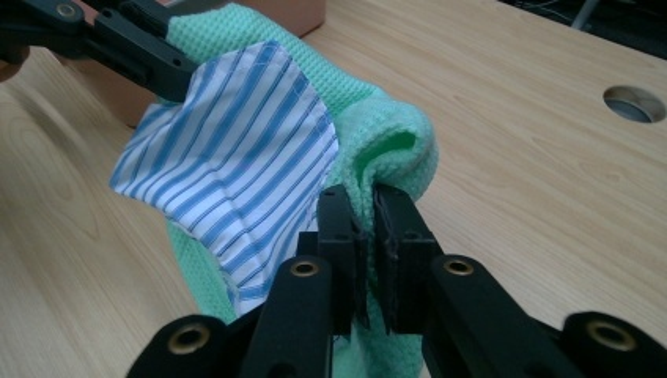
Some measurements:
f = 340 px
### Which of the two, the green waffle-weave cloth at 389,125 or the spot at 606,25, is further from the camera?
spot at 606,25

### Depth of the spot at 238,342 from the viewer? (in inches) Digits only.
2.3

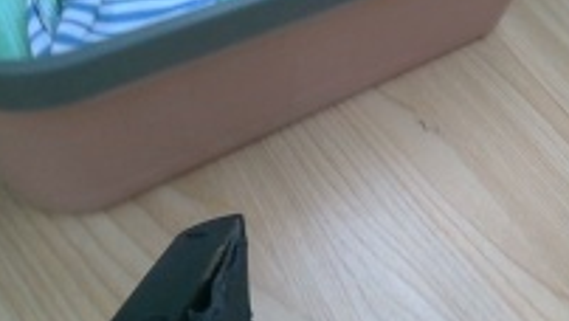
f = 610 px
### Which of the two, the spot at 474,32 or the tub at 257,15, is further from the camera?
spot at 474,32

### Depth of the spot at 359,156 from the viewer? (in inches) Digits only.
10.4

